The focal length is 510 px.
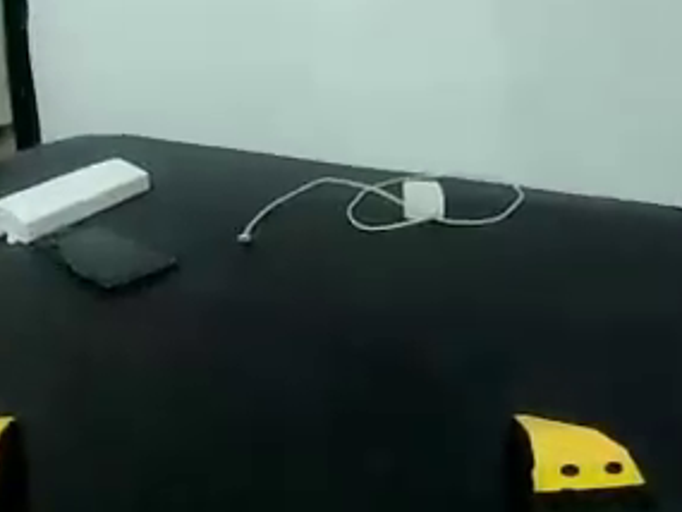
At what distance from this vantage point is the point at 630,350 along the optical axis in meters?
0.321

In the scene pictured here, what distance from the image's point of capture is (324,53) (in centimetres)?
69.6

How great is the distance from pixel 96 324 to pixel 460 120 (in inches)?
20.62

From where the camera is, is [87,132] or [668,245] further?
[87,132]

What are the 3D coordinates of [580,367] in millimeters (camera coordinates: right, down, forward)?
(163, 79, 312)

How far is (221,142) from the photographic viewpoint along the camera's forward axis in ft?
2.737

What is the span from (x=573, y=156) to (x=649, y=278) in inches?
10.07

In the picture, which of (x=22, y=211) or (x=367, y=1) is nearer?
(x=22, y=211)

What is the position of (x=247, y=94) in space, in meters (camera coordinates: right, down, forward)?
(-0.148, -0.260, 0.774)

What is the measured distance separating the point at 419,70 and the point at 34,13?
2.913 ft

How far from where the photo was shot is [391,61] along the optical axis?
663 millimetres

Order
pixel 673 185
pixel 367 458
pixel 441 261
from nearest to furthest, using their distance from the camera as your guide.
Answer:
1. pixel 367 458
2. pixel 441 261
3. pixel 673 185

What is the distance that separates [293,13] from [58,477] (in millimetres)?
674

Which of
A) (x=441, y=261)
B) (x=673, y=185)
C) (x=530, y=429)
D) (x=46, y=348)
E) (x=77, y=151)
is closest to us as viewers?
(x=530, y=429)

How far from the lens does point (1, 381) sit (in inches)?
10.71

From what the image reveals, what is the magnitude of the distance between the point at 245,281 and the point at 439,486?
24.9 centimetres

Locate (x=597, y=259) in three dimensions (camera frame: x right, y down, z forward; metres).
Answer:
(0.252, 0.010, 0.451)

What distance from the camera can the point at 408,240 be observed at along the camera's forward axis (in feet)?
1.631

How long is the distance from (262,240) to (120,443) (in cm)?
28.1

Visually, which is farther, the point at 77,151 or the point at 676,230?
the point at 77,151

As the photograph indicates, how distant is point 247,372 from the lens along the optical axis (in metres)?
0.312

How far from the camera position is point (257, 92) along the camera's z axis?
0.767m

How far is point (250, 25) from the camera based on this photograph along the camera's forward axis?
72.0cm
